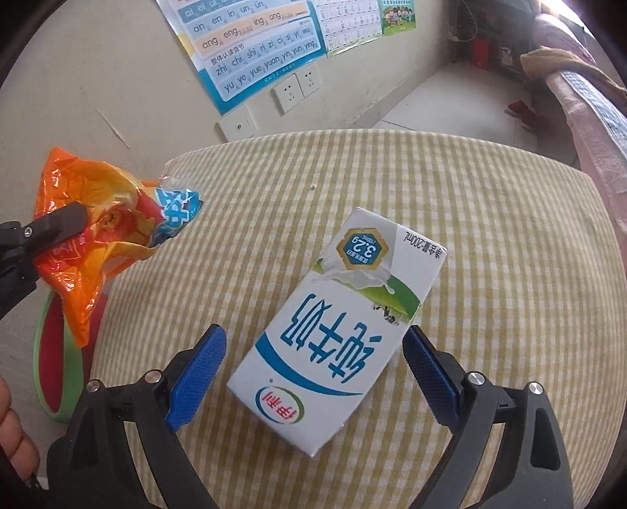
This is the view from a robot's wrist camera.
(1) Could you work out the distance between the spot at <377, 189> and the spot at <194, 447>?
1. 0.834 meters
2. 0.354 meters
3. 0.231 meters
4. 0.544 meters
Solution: 3. 0.231 meters
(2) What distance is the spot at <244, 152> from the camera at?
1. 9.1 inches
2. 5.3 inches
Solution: 1. 9.1 inches
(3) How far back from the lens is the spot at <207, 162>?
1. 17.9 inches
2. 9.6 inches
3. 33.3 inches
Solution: 2. 9.6 inches
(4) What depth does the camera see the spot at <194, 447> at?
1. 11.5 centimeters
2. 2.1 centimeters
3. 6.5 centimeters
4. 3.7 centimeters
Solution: 1. 11.5 centimeters
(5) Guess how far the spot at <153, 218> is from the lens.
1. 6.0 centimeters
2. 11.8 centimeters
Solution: 2. 11.8 centimeters
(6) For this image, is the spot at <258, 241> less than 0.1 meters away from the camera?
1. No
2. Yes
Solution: 1. No
